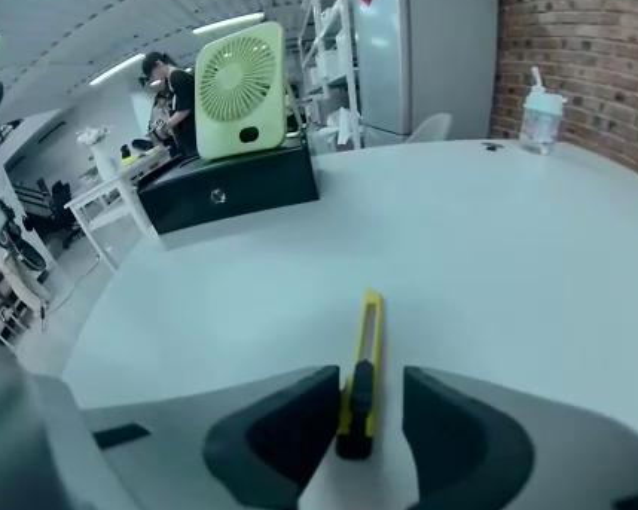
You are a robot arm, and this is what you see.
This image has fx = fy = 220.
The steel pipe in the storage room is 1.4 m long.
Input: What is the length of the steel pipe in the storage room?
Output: 1.4 m
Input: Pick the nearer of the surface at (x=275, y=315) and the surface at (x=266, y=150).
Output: The surface at (x=275, y=315).
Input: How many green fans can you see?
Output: There is one green fan.
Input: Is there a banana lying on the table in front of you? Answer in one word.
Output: No
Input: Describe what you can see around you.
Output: A yellow and black utility knife lies on a white table between two dark gripper fingers. Further back are a green fan on a black box and a clear bottle with a pale lid. Behind them are a person in a black cap, white shelves, a large grey cabinet or fridge and a brick wall.
